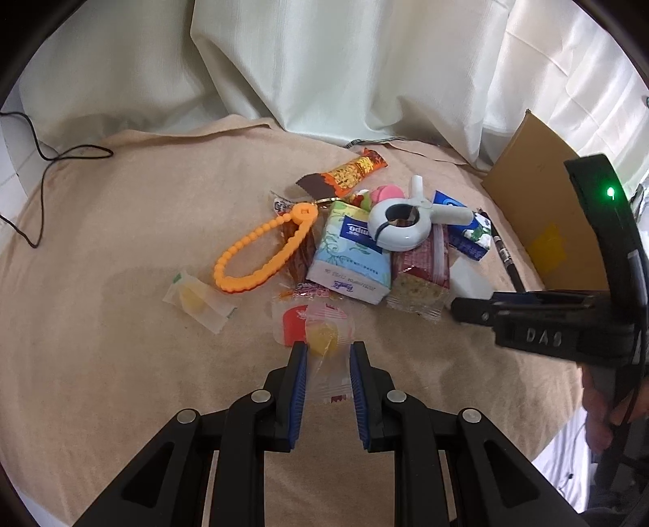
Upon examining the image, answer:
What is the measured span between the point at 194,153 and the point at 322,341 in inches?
10.29

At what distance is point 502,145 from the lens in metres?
0.32

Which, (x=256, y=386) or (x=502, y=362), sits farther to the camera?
(x=502, y=362)

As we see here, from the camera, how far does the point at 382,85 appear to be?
0.882ft

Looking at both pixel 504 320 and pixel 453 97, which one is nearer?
pixel 504 320

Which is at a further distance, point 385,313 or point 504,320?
point 385,313

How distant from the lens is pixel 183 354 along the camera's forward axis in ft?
0.42

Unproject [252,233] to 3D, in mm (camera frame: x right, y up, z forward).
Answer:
(-55, 36, 172)

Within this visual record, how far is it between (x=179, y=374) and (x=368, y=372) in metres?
0.11

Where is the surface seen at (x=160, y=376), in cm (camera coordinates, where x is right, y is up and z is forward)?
(-10.2, -5.7, 11.8)

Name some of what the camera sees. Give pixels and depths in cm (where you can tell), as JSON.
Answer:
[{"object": "pale blue tissue pack", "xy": [350, 253], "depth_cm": 15.5}, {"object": "orange chocolate bar", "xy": [345, 176], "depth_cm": 21.3}, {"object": "beige cloth", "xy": [121, 365], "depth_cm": 11.3}, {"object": "white clip", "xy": [405, 226], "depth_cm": 16.2}, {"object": "red-labelled sachet", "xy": [292, 324], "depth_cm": 15.6}, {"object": "clear candy wrapper", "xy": [326, 345]}]

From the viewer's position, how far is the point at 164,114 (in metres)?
0.23

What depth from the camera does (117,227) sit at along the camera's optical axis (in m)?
0.16

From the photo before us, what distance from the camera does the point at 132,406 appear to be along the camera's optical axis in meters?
0.10

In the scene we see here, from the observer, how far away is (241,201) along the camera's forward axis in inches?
7.99

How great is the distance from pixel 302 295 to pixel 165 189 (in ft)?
0.58

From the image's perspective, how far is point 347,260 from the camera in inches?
5.90

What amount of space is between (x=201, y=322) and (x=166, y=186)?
0.530 ft
